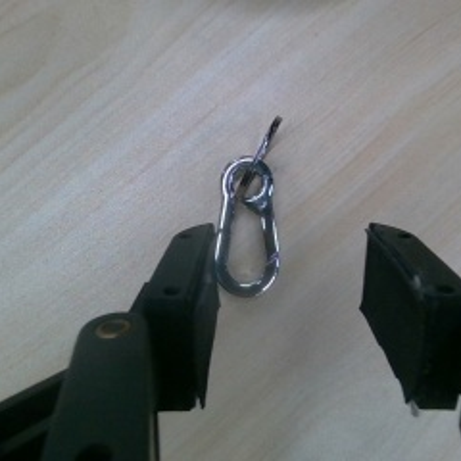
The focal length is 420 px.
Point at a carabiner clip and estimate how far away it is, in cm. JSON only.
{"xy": [258, 204], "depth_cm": 15.0}
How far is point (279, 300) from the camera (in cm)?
15.2
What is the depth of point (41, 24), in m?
0.144
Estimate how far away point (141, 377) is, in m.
0.058
